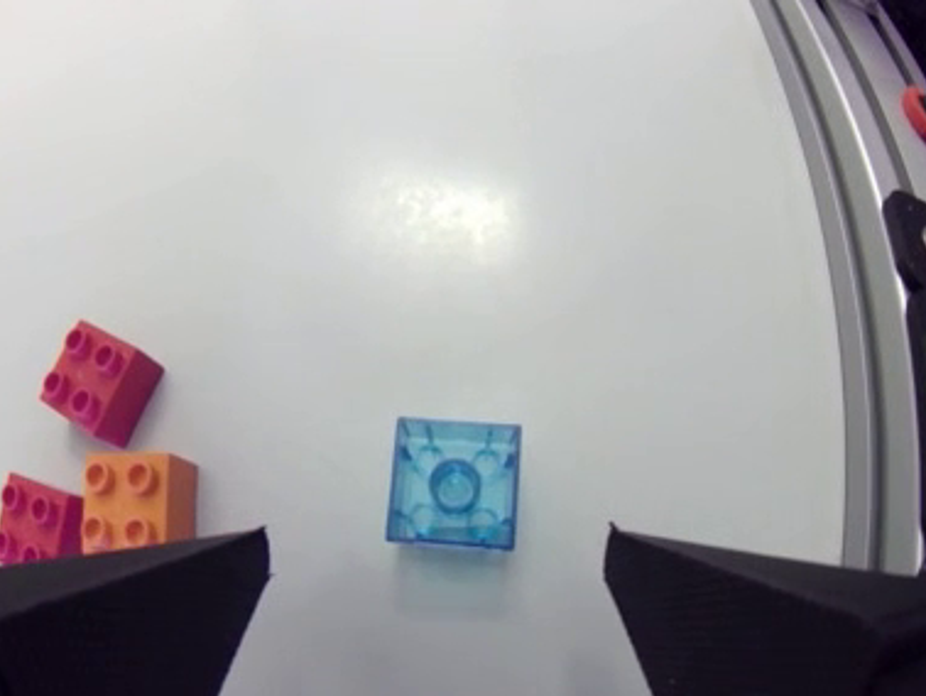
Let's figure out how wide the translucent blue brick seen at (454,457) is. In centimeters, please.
3.1 centimetres.
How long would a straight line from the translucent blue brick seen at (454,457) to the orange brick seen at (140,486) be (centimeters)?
9.0 centimetres.
